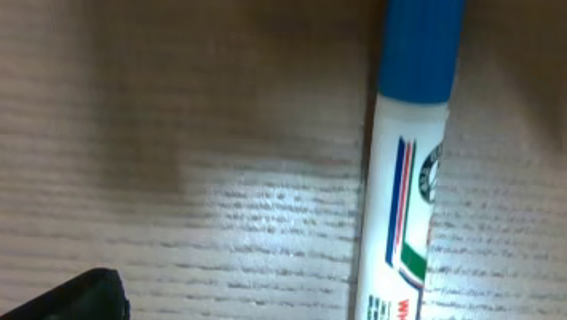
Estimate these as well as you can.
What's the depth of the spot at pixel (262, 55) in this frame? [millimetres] 113 mm
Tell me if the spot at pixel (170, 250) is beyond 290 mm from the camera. no
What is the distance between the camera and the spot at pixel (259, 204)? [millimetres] 126 mm
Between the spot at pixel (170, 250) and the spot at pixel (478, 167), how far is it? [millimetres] 77 mm
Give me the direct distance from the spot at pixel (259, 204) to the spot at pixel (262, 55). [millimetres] 35 mm
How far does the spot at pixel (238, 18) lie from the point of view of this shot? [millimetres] 111 mm
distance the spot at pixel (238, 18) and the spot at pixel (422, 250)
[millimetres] 63 mm
